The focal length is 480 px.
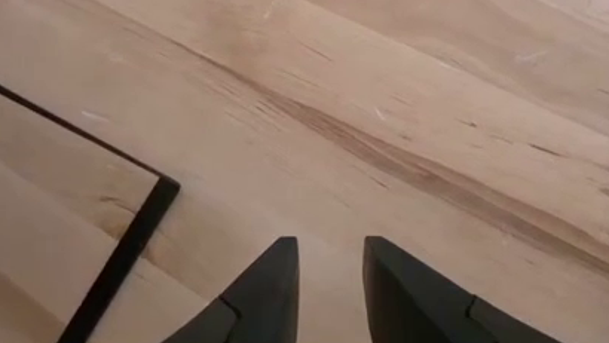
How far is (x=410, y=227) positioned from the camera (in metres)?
0.195

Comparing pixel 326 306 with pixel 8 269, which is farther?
pixel 8 269

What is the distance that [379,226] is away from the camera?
0.646ft

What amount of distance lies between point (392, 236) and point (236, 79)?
3.90 inches

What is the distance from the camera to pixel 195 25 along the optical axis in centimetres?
23.0

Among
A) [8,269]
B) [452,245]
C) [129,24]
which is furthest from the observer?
[129,24]

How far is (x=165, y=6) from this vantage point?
0.769 feet

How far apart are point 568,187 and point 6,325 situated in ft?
0.800

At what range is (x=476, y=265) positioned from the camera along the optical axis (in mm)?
189

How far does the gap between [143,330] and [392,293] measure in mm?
148

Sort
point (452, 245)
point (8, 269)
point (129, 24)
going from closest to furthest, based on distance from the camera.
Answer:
1. point (452, 245)
2. point (8, 269)
3. point (129, 24)

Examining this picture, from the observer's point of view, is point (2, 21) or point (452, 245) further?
point (2, 21)

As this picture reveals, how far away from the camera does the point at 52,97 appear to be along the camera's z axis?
0.757 ft

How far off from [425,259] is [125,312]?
12.7cm

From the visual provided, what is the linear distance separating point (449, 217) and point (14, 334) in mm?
193

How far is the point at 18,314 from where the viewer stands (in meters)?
0.208

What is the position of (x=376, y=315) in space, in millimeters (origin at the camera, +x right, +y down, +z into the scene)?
(14, 29, 97)

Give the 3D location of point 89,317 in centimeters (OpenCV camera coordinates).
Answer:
(-9.2, 6.3, 20.4)

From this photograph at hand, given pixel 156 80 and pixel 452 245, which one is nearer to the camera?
pixel 452 245

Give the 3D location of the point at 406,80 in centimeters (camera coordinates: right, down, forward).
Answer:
(4.4, -3.9, 21.0)

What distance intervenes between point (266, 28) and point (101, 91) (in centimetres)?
8.4

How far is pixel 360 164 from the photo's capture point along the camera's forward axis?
8.03 inches

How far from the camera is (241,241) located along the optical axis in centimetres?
20.3
